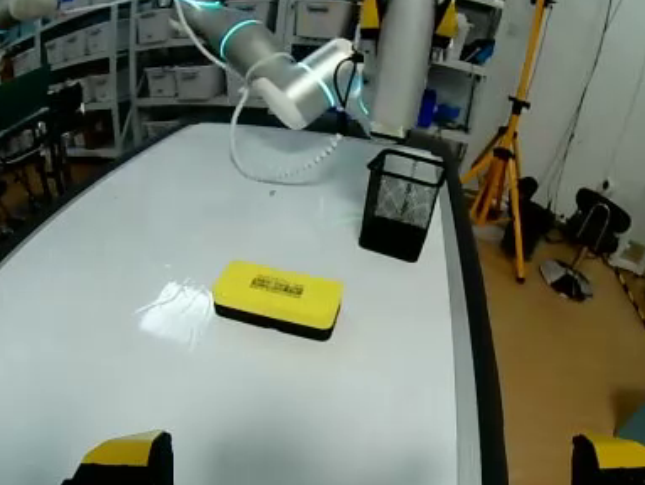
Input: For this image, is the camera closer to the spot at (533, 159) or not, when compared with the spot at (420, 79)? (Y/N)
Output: N
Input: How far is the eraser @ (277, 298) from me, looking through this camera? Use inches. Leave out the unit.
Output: 11.4
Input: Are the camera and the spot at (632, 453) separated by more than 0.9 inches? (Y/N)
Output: Y
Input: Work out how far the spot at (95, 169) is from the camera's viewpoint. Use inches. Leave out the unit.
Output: 99.8
